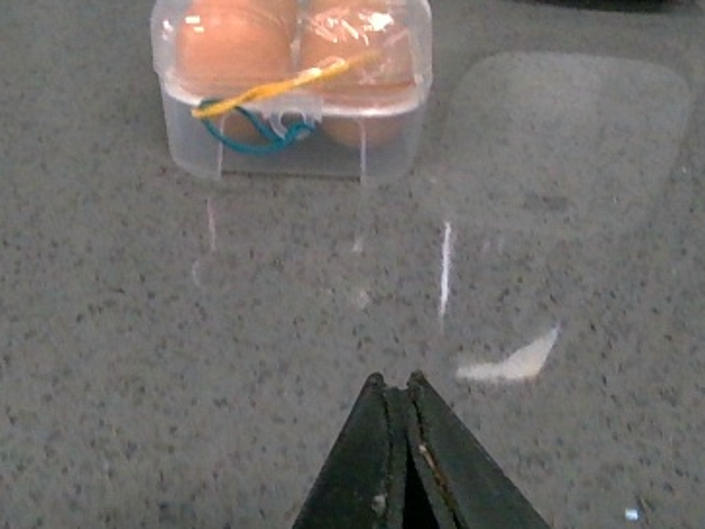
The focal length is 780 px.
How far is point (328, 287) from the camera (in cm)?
23.9
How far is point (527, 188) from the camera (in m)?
0.29
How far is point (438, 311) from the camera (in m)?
0.23
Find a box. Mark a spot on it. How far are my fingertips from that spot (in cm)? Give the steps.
Where the fingertips would meet: at (382, 403), depth ≈ 10.2 cm
Box: at (291, 33), depth ≈ 27.3 cm
Forward = object depth - fingertip depth = 27.3 - 10.2 = 17.1 cm
Right of the fingertips ≈ -1.7 cm
Down from the fingertips ≈ -9.4 cm
Straight-line distance = √(forward² + right² + down²) = √(17.1² + (-1.7)² + (-9.4)²) = 19.6 cm
